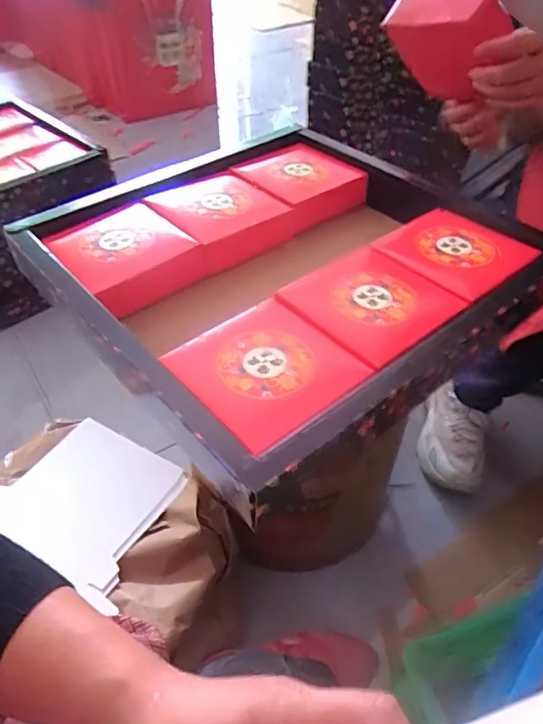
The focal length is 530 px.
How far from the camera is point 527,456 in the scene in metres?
0.946

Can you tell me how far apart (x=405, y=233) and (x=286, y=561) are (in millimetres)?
465

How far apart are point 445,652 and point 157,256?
1.527 feet

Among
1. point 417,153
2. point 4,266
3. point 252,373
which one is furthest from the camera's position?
point 417,153

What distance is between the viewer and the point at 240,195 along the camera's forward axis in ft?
2.105

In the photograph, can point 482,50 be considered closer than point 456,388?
Yes

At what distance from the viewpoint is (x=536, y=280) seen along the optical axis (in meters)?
0.500

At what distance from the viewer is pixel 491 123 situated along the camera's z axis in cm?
68.5

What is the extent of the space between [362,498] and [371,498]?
18 millimetres

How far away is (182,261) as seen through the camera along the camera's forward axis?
562mm

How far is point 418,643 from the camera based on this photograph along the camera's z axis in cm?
47.2

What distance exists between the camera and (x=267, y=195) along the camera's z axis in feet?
2.107

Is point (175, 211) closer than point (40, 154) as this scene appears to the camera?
Yes

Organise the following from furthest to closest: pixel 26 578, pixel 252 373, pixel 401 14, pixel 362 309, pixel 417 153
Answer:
pixel 417 153 → pixel 401 14 → pixel 362 309 → pixel 252 373 → pixel 26 578

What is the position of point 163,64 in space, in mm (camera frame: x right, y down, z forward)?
(-443, -1224, 2169)

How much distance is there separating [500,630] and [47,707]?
1.230ft

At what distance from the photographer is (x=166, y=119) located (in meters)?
2.132

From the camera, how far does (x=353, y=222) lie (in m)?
0.699

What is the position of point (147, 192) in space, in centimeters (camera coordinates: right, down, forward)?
(-15.1, -20.7, 64.1)

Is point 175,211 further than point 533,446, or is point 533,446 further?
point 533,446

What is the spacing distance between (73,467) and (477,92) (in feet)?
2.395

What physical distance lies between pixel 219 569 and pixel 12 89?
101.04 inches

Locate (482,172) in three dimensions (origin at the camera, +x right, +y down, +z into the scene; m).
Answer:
(0.491, -0.441, 1.232)
